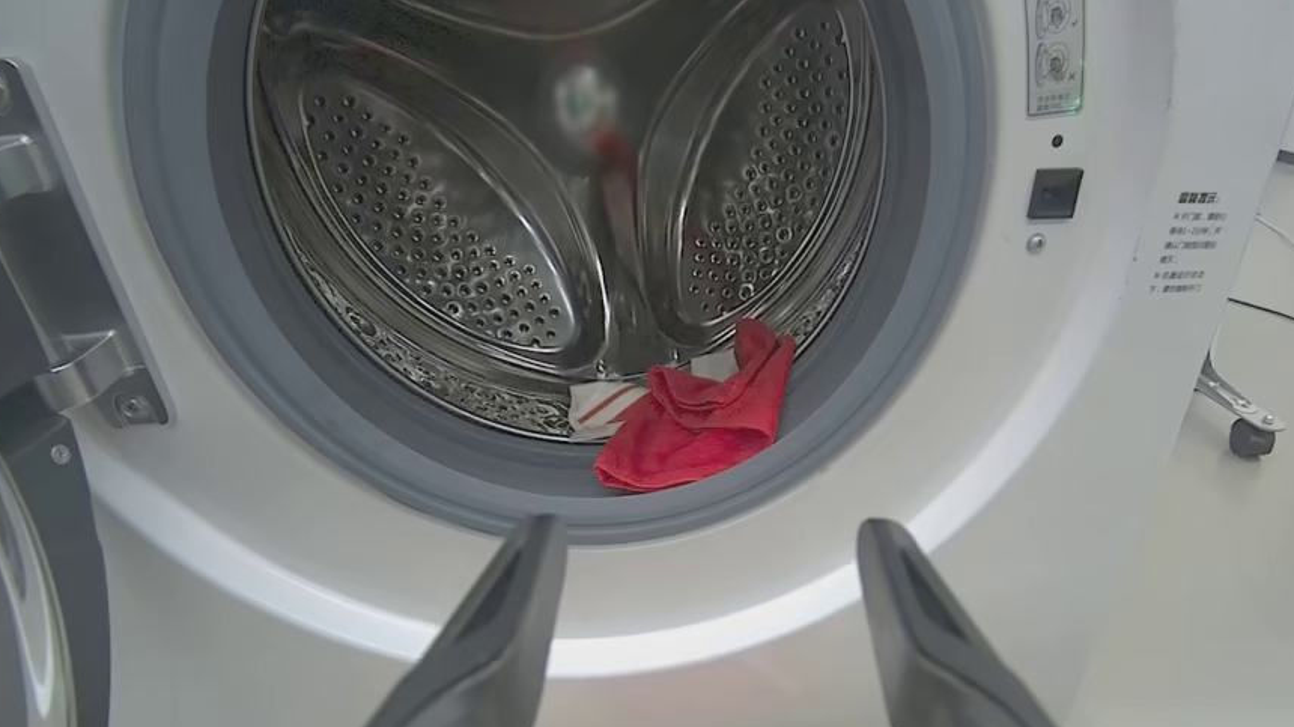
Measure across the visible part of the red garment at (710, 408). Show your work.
Actual size: about 10.3 cm
Opposite edges: (596, 469), (791, 365)
Size in the image = sqrt((791 - 596)^2 + (469 - 365)^2) = 221 px
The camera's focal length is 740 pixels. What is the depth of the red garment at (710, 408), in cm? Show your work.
Depth = focal length * actual size / size in the image = 740 * 10.3 / 221 = 34.5 cm
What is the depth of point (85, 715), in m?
0.228
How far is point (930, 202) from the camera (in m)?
0.272
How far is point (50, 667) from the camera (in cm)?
16.5
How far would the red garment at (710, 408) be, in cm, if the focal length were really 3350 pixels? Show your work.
Depth = focal length * actual size / size in the image = 3350 * 10.3 / 221 = 156.1 cm
